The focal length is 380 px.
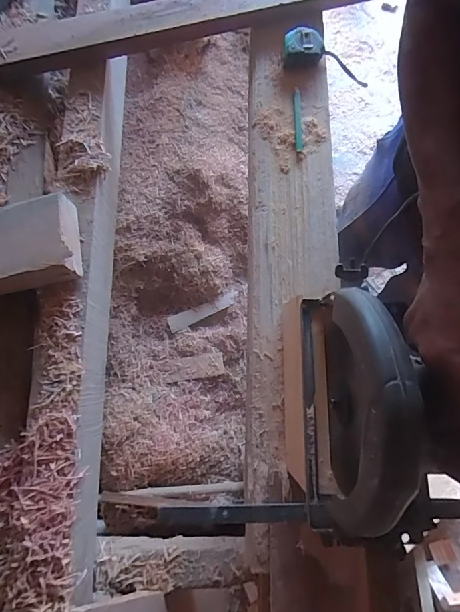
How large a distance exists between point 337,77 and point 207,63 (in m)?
0.537

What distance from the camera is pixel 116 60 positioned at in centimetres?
62.2

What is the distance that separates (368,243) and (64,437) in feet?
1.578

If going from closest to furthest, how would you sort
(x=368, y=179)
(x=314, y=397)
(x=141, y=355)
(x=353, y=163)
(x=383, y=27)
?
(x=314, y=397)
(x=368, y=179)
(x=141, y=355)
(x=353, y=163)
(x=383, y=27)

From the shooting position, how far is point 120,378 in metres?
1.076

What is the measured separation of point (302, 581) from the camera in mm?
487

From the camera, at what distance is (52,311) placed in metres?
0.529

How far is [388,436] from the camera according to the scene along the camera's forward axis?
27.5cm

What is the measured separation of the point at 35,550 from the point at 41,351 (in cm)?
22.2

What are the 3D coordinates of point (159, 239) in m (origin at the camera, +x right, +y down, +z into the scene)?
(-0.214, -0.209, 1.145)

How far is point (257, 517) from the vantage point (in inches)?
15.91

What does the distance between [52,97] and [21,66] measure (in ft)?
0.223

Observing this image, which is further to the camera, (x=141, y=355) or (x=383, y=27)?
(x=383, y=27)

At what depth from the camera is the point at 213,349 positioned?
3.838ft

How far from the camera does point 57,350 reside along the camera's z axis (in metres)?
0.520

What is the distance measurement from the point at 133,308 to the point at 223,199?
1.439 feet

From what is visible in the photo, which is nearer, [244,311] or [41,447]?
[41,447]

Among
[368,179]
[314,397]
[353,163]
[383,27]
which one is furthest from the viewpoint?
[383,27]

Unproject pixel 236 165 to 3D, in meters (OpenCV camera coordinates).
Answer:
(0.025, -0.494, 1.263)

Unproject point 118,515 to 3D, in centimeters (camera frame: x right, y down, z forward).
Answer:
(-21.4, 39.9, 79.2)

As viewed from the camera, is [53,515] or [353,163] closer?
[53,515]

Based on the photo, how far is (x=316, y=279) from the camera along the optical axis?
582 millimetres

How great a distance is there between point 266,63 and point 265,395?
0.572 meters
